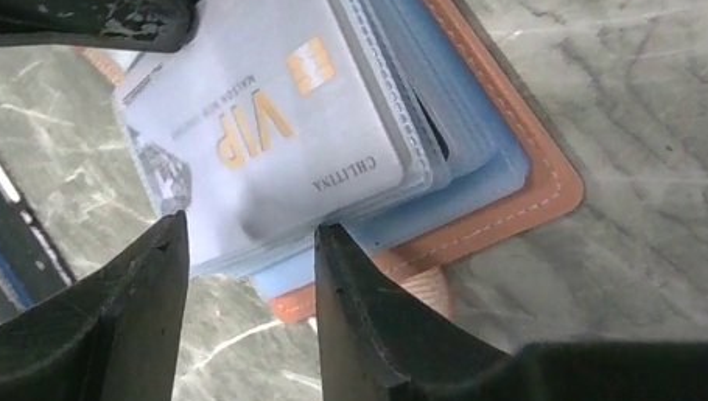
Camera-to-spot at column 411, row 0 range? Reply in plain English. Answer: From the look of it, the spot at column 411, row 0 is 12.4 centimeters from the camera.
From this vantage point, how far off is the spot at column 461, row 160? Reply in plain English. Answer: The depth of the spot at column 461, row 160 is 12.7 centimeters.
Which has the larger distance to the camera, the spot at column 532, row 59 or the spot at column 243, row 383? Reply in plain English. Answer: Checking the spot at column 532, row 59 against the spot at column 243, row 383, the farther from the camera turns out to be the spot at column 243, row 383.
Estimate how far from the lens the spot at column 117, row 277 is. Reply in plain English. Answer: The spot at column 117, row 277 is at a depth of 10.1 centimeters.
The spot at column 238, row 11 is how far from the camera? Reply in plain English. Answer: In camera coordinates, the spot at column 238, row 11 has a depth of 13.7 centimeters.
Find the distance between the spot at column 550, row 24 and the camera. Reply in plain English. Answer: The z-distance from the camera to the spot at column 550, row 24 is 11.8 centimeters.
